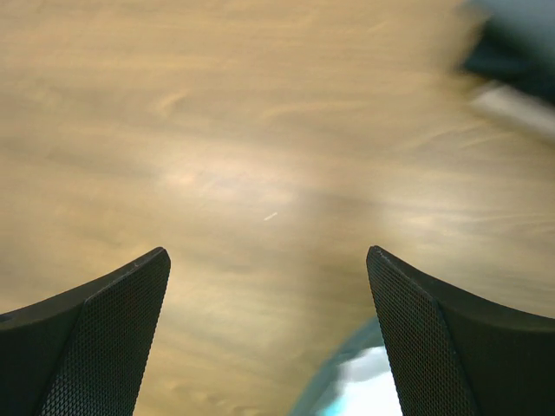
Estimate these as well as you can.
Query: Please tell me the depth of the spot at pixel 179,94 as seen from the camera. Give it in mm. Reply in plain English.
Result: The z-distance from the camera to the spot at pixel 179,94 is 347 mm.
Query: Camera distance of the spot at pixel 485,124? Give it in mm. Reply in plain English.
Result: Along the camera's viewing axis, the spot at pixel 485,124 is 279 mm out.
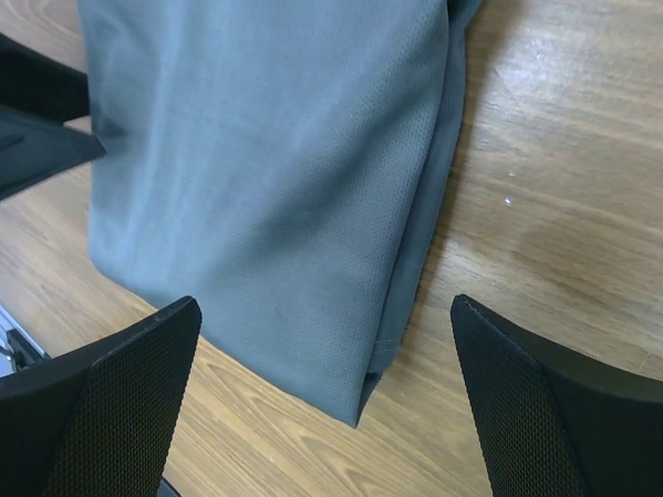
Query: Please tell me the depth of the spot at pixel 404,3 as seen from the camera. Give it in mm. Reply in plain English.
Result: The z-distance from the camera to the spot at pixel 404,3 is 139 mm.
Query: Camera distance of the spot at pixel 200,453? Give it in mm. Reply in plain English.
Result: Along the camera's viewing axis, the spot at pixel 200,453 is 370 mm out.
